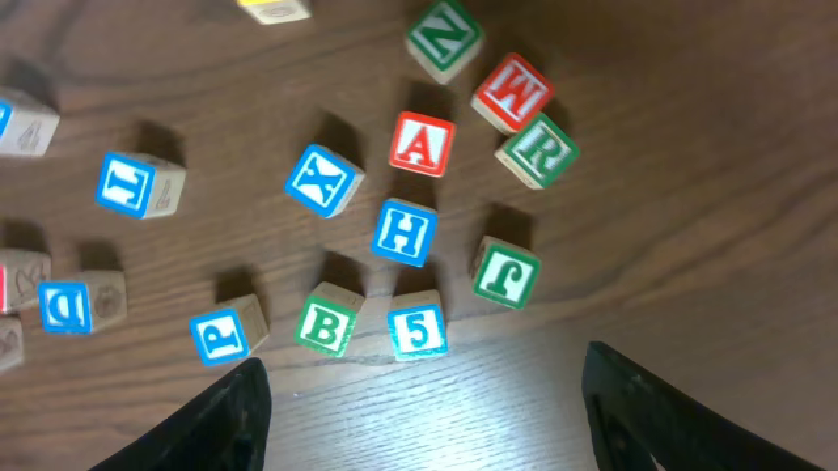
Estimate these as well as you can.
**the blue-topped block at (x=402, y=240), width
[millimeters] Just the number.**
31

**What's the camera's distance to the blue-topped block at (x=402, y=240)? [millimeters] Just the number.**
230

